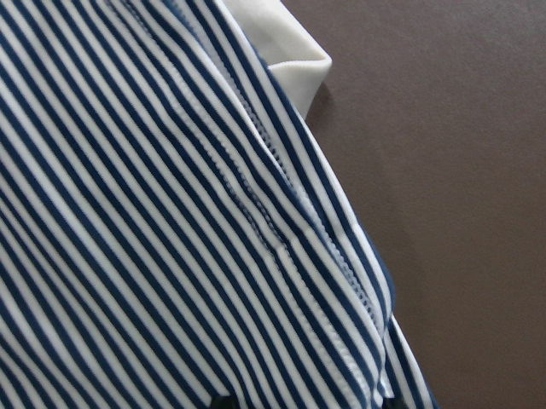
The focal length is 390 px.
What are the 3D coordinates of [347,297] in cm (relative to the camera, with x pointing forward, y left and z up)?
(13.5, -2.5, -3.2)

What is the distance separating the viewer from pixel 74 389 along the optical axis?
13.6cm

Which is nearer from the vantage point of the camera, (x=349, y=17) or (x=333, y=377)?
(x=333, y=377)

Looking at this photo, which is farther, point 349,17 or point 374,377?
point 349,17

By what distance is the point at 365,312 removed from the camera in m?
0.135

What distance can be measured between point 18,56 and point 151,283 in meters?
0.098

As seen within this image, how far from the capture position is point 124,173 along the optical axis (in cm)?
14.3

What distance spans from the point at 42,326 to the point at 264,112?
0.108 meters

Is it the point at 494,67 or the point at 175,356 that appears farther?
the point at 494,67

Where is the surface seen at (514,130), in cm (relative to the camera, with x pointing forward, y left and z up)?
(15.6, -9.5, 2.9)

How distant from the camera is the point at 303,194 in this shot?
13.9 centimetres

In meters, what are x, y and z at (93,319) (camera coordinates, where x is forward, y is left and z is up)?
(0.139, 0.064, -0.041)

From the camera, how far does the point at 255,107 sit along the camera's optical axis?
14.2 cm

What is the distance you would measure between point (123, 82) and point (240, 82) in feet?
0.141

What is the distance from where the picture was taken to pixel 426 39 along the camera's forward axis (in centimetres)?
15.9

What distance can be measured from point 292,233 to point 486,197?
0.079 metres

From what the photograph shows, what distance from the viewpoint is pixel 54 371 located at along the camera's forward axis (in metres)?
0.136

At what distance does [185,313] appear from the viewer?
0.458 feet

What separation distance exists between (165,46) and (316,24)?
0.198 ft

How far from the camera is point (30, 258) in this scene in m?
0.142

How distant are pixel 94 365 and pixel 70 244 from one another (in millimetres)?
43
